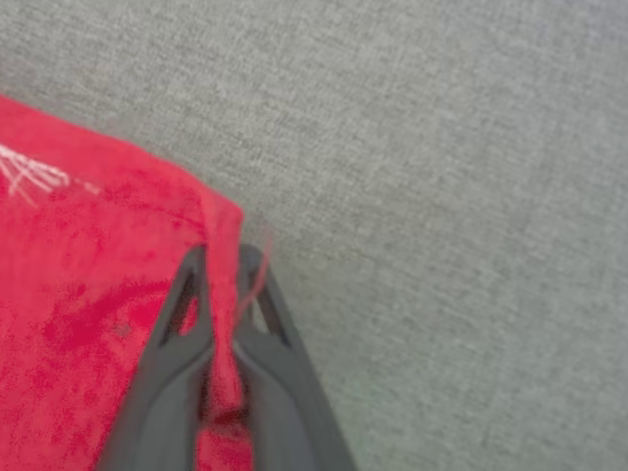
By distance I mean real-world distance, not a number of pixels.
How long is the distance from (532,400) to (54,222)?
12.9 centimetres

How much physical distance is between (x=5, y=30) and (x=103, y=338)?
87 mm

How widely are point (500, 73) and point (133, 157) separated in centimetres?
10.5

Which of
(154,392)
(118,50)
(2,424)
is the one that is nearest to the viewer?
(154,392)

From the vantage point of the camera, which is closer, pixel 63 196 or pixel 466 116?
pixel 63 196

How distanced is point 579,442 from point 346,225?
0.261 ft

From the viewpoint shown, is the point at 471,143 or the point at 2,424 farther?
the point at 471,143

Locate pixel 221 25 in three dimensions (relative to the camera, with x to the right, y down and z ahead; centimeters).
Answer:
(-2.5, -5.8, 15.1)

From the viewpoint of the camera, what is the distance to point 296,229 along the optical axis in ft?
0.475

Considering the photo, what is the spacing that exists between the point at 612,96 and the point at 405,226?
0.247 feet

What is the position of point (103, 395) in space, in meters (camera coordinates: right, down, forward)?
(-0.051, 0.039, 0.129)

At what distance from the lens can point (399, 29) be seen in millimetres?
163

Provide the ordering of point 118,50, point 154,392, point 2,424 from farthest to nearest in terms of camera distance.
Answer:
point 118,50, point 2,424, point 154,392

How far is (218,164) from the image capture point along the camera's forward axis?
143mm

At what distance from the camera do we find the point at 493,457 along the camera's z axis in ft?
0.480

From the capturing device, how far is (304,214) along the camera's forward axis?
0.146m

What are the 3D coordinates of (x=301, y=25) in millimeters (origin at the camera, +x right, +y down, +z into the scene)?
(-4, -59, 157)

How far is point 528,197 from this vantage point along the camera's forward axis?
6.33 inches

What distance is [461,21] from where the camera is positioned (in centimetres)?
16.8

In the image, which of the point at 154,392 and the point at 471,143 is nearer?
the point at 154,392

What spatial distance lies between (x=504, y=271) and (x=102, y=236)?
0.342ft

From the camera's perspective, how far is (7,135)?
0.134 m

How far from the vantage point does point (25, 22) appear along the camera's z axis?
0.140 metres
